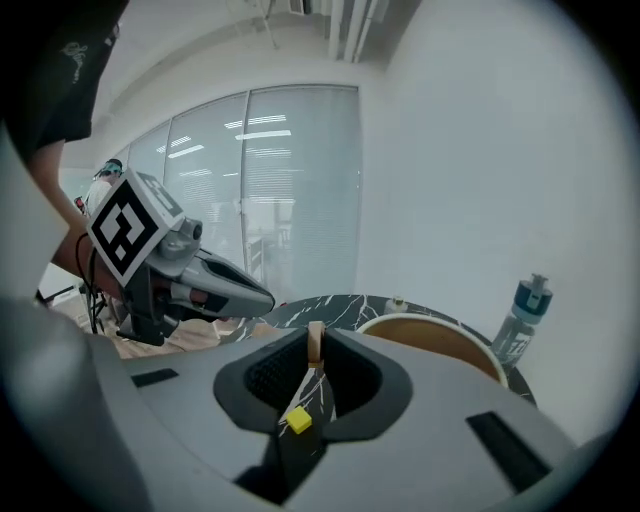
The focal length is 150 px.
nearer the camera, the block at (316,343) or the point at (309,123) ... The block at (316,343)
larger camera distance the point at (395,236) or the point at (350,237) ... The point at (350,237)
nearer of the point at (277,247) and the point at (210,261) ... The point at (210,261)
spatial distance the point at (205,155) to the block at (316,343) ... 1.982 m
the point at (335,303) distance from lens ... 0.560 m
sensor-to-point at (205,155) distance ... 1.212 m
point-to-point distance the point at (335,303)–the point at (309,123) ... 1.527 m
